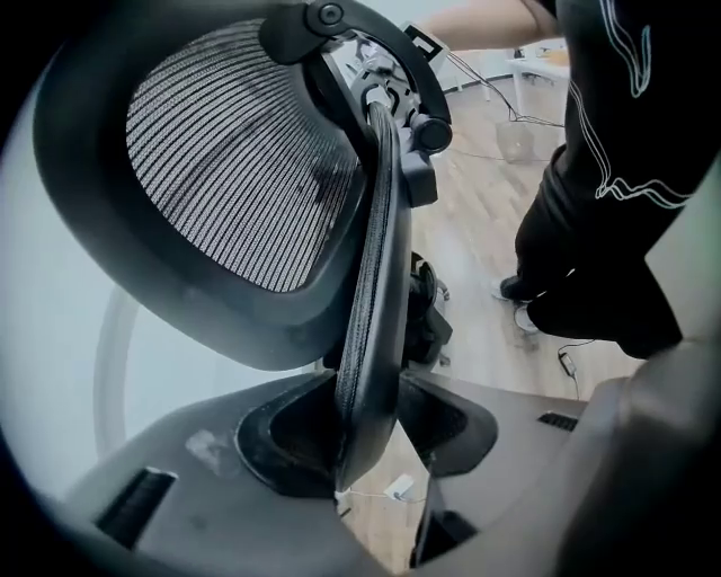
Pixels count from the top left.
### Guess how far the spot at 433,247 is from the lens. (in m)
Around 1.178m.

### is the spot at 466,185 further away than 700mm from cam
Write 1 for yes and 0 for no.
1

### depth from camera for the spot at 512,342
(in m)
Around 0.704m.

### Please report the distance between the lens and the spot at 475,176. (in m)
Around 1.114m.

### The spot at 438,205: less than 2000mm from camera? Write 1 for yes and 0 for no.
1

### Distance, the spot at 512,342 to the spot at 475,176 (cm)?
Around 129.3cm.

